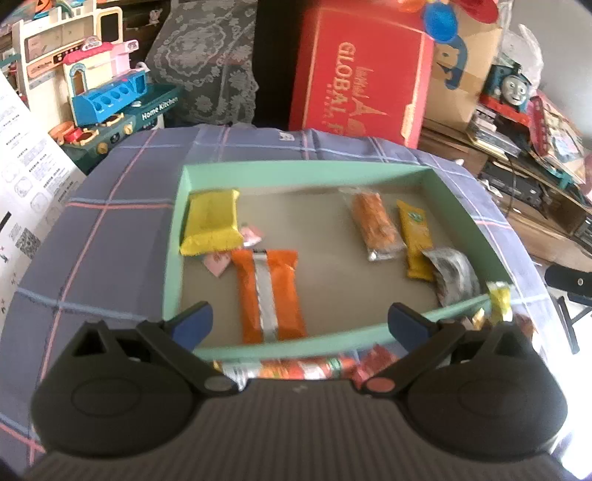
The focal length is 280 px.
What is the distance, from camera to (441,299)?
0.293 meters

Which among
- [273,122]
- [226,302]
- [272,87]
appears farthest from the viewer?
[273,122]

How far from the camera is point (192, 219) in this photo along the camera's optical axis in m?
0.300

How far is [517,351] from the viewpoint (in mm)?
65

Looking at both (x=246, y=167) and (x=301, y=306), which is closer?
(x=301, y=306)

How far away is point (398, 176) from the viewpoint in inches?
16.04

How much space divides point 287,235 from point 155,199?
7.85 inches

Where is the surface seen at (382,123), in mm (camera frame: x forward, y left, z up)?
(629, -212, 287)

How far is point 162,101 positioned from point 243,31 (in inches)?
14.93

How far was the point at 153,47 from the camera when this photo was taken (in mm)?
814

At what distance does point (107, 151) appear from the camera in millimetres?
571

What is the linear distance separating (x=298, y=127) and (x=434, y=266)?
1.620 feet

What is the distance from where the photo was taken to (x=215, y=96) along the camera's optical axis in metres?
0.880

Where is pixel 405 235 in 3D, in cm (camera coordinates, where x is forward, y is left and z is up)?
(34.9, -14.3, 0.3)

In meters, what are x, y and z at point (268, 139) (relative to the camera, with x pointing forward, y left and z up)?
(0.495, 0.056, 0.185)

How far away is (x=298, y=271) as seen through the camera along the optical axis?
0.994 feet

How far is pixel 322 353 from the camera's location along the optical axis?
22.8cm

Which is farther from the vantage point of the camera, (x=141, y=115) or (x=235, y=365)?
(x=141, y=115)

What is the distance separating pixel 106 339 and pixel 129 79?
3.008 feet

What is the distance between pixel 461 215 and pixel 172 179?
17.14 inches

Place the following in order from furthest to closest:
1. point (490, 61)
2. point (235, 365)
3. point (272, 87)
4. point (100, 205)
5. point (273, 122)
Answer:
point (273, 122) > point (272, 87) > point (490, 61) > point (100, 205) > point (235, 365)

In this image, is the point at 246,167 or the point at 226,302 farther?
the point at 246,167

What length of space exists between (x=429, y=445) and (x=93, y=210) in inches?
17.43
